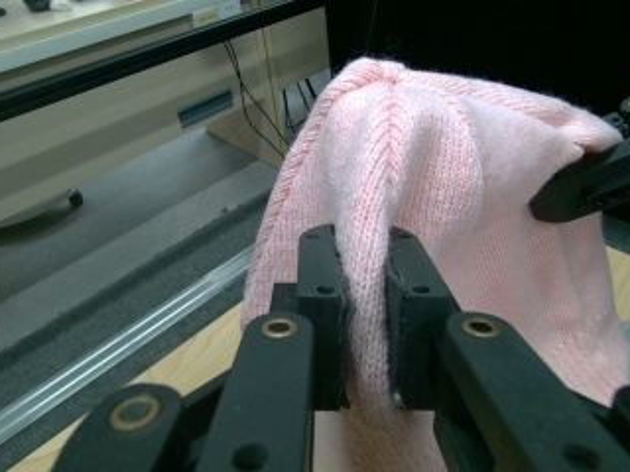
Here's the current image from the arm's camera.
The ribbed fabric near x=367, y=325 lies at roughly 91 mm from the camera.
Taking pixel x=288, y=370 as the reference, pixel x=211, y=278 is farther away by 1281 mm.
Of the pair pixel x=522, y=181 and pixel x=414, y=215, the one farther out is pixel x=522, y=181.
Comparing how far pixel x=349, y=44 and pixel x=101, y=115 are from the camera, the farther is pixel x=349, y=44.
